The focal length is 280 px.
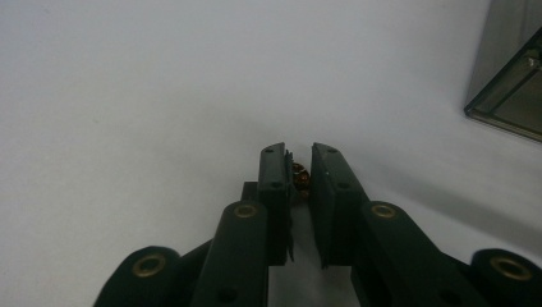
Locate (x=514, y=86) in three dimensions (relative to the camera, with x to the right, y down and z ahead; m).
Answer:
(0.094, -0.026, 0.107)

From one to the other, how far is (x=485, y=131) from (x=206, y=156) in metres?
0.126

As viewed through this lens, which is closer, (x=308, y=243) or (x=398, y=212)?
(x=398, y=212)

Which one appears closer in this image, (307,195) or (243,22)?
(307,195)

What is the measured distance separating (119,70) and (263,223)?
0.429ft

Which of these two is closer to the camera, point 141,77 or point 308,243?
point 308,243

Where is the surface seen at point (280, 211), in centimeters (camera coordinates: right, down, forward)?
(0.3, 1.6, 7.6)

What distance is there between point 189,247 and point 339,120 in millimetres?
84

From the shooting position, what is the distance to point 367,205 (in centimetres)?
7.1

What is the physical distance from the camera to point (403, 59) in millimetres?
149

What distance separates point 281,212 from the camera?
7.6cm

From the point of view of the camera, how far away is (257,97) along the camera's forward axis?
0.138 meters

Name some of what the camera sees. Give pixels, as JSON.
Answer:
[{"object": "clear box", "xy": [511, 83]}]

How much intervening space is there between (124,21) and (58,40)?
3.9 cm

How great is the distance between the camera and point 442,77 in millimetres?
142

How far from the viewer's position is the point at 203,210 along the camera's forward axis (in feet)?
0.363

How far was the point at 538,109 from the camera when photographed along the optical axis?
0.109 m

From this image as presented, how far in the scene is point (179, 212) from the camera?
0.110 m
